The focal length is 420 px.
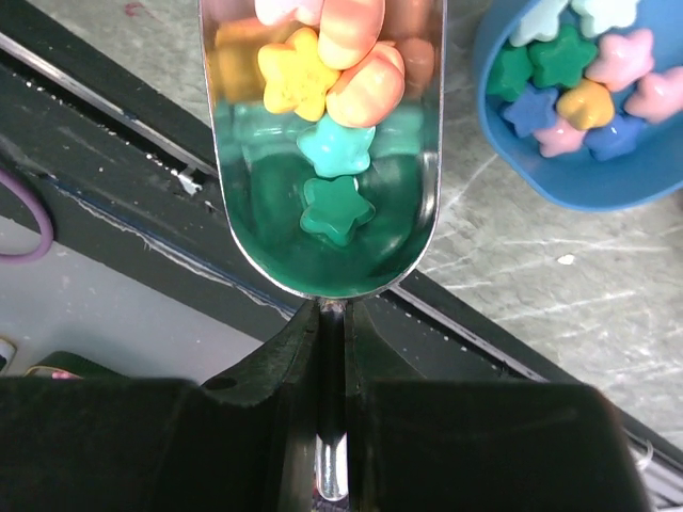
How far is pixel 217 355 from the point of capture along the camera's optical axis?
0.388 meters

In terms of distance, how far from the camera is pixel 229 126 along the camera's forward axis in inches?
4.35

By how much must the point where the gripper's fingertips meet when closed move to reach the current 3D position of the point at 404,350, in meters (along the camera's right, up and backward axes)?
(0.052, -0.062, -0.201)

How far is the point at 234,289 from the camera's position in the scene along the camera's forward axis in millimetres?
312

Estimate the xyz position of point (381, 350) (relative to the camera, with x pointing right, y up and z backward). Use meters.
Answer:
(0.007, -0.022, -0.095)

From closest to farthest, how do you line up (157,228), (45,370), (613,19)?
(613,19) < (157,228) < (45,370)

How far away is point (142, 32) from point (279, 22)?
126mm

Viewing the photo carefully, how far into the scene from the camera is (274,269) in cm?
12.1

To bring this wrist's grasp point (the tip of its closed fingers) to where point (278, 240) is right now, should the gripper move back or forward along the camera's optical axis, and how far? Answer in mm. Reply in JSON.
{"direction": "back", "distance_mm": 26}

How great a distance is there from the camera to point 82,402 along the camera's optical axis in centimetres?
3.2

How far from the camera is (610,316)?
29.3cm

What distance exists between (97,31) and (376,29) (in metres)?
0.164

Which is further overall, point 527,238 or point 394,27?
point 527,238

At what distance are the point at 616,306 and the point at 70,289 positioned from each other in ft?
1.360

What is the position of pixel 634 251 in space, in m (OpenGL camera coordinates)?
(0.171, 0.002, -0.249)

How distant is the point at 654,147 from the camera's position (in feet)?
0.603

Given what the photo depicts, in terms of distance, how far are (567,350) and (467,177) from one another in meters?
0.188

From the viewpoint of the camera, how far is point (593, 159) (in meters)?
0.199

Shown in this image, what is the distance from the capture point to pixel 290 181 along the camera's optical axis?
0.396ft

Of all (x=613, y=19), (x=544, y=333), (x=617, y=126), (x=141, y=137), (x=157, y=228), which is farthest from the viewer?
(x=544, y=333)

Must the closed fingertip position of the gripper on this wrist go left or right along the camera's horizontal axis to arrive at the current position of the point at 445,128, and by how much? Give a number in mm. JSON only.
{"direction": "right", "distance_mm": 53}

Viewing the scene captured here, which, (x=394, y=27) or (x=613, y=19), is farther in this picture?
(x=613, y=19)

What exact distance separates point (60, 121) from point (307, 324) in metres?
0.211

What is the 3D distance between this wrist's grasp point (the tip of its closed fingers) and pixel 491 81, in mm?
110

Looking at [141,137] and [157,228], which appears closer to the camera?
[141,137]

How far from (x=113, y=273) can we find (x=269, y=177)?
10.03 inches

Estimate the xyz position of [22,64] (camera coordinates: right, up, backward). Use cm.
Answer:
(-16.9, 9.8, -21.5)
